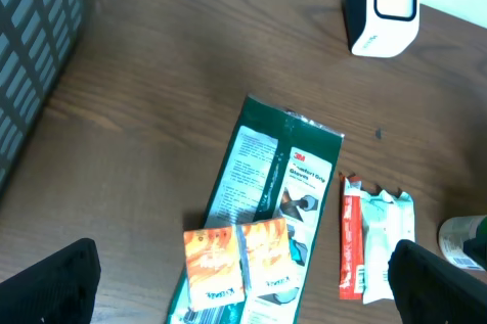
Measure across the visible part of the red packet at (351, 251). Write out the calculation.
Real span ≈ 14.6 cm
Edge pixels: (351, 177), (351, 298)
Span in the image = 298 − 177 = 121 px
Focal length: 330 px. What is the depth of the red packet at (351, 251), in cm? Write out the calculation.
Depth = focal length × real span / span in the image = 330 × 14.6 / 121 = 39.8 cm
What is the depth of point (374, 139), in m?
0.470
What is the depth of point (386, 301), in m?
0.409
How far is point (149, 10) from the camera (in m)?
0.436
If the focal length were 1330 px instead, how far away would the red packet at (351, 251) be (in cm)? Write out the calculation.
Depth = focal length × real span / span in the image = 1330 × 14.6 / 121 = 160.5 cm
